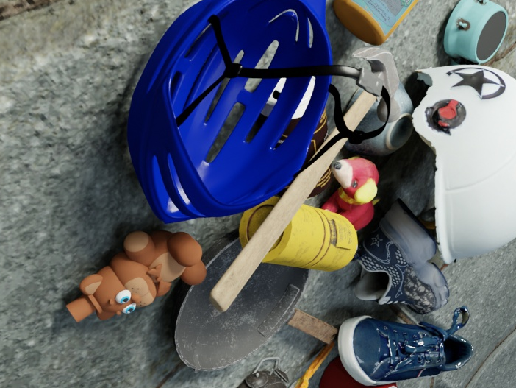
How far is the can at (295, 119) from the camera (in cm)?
70.8
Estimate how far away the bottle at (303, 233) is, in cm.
75.8
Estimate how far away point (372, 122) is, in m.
0.81
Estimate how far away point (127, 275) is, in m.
0.61
